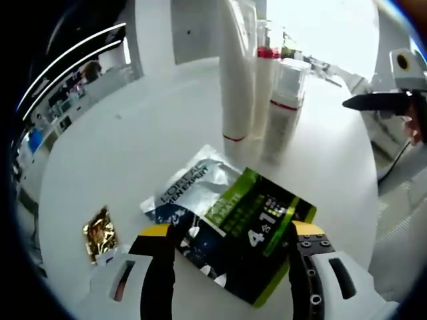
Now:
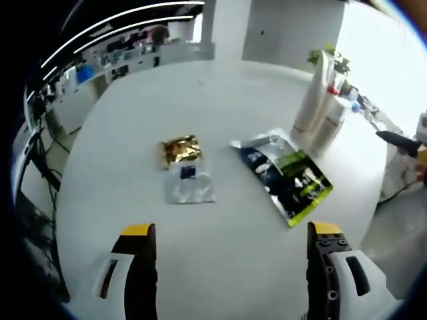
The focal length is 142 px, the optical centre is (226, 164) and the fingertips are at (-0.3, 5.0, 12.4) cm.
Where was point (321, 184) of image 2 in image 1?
[296, 214]
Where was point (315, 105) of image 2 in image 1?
[247, 87]
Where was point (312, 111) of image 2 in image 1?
[245, 99]
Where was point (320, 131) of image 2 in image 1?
[269, 125]
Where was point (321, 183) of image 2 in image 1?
[296, 213]
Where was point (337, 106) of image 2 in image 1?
[286, 75]
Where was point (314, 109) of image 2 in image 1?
[247, 93]
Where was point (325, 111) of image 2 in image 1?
[267, 91]
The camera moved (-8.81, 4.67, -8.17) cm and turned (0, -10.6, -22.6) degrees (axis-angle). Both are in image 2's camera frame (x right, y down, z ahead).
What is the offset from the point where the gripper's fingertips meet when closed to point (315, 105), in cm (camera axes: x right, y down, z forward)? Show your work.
Match in image 1: (247, 87)
Lens distortion: too large to triangulate
Estimated depth ≈ 18.7 cm
Right of the camera ≈ 14.8 cm
Down from the camera ≈ -9.8 cm
From the fingertips = (right, down, depth) − fingertips = (14.8, -9.8, 18.7) − (-0.3, 5.0, 12.4) = (15.1, -14.8, 6.3) cm
Between the fingers? no
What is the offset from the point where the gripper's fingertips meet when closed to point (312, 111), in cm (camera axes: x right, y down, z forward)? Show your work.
Match in image 1: (245, 99)
Lens distortion: too large to triangulate
Estimated depth ≈ 19.7 cm
Right of the camera ≈ 14.5 cm
Down from the camera ≈ -8.9 cm
From the fingertips = (right, down, depth) − fingertips = (14.5, -8.9, 19.7) − (-0.3, 5.0, 12.4) = (14.8, -13.9, 7.3) cm
Between the fingers? no
